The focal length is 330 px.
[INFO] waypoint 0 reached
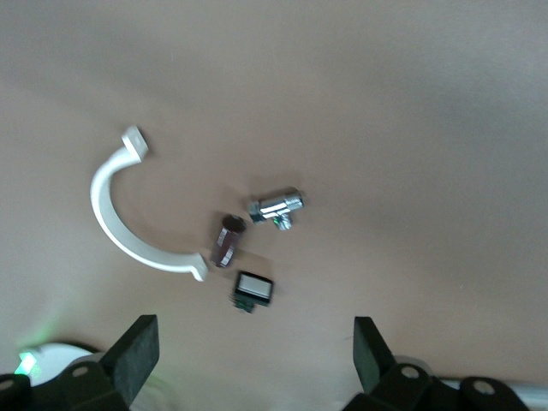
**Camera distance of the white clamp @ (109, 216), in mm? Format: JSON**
{"answer_mm": 390}

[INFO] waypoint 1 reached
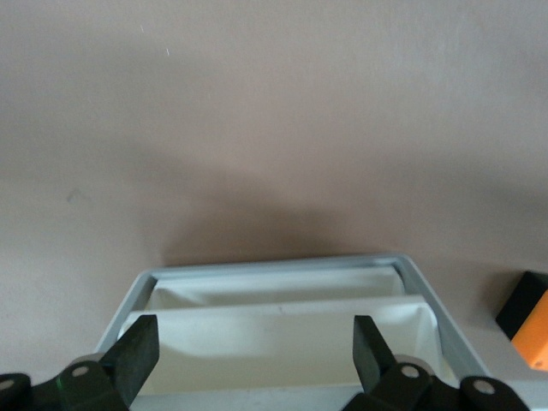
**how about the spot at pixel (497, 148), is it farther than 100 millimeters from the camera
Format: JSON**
{"answer": true}

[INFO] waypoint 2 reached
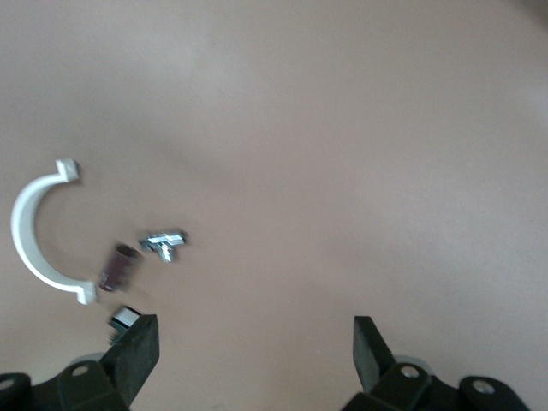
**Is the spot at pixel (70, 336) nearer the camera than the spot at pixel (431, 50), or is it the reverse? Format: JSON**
{"answer": "spot at pixel (431, 50)"}

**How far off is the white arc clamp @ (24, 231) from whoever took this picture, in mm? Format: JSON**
{"answer_mm": 460}

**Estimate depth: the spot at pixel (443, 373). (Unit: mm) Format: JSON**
{"answer_mm": 456}

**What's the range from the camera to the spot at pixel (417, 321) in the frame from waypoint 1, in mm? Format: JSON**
{"answer_mm": 277}

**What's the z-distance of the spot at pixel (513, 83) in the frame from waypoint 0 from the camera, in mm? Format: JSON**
{"answer_mm": 285}

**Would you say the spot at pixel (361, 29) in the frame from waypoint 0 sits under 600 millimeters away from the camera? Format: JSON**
{"answer": true}

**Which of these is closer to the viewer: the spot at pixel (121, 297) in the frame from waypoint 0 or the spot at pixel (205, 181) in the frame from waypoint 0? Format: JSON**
{"answer": "spot at pixel (205, 181) in the frame from waypoint 0"}

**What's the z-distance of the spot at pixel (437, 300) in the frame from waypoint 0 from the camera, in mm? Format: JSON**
{"answer_mm": 438}

